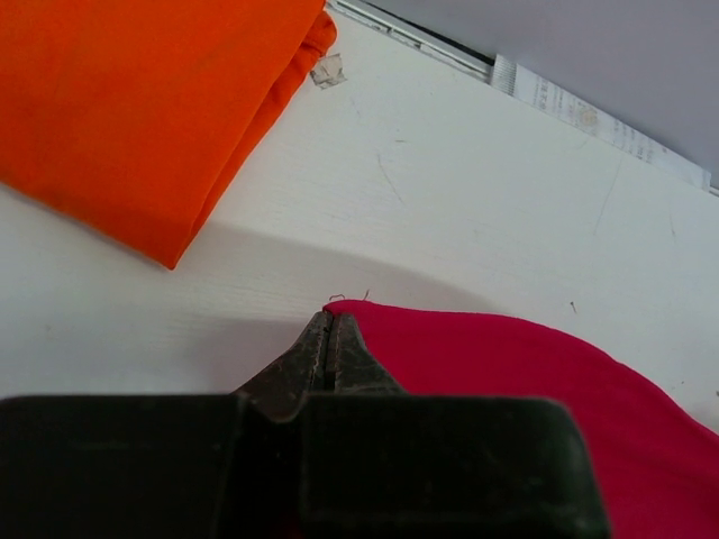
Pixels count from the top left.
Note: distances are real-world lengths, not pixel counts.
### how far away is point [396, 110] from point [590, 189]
Straight-line distance, point [590, 189] to point [396, 110]: 20 centimetres.

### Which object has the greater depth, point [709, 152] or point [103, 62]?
From the camera's viewpoint, the farther of point [709, 152] and point [103, 62] is point [709, 152].

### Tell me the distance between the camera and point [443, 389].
Point [443, 389] lies at roughly 26 centimetres from the camera.

